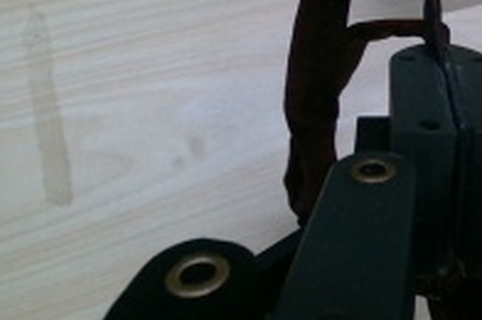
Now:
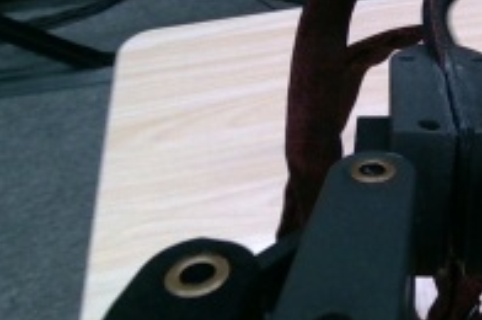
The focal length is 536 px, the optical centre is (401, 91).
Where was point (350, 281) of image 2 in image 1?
on the gripper
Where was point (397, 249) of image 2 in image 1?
on the gripper
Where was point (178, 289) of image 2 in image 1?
on the gripper
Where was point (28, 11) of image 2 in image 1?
out of view
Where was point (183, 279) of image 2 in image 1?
on the gripper
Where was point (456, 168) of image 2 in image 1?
on the gripper
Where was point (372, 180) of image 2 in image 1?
on the gripper
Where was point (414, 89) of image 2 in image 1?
on the gripper
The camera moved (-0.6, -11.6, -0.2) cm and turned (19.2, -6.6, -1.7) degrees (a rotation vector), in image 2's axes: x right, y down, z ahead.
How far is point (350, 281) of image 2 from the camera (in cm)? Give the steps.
Same point in image 1: it moves with the camera, so can't triangulate
Depth ≈ 5.6 cm
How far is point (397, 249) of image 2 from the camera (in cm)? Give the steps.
Same point in image 1: it moves with the camera, so can't triangulate
Depth ≈ 6.1 cm
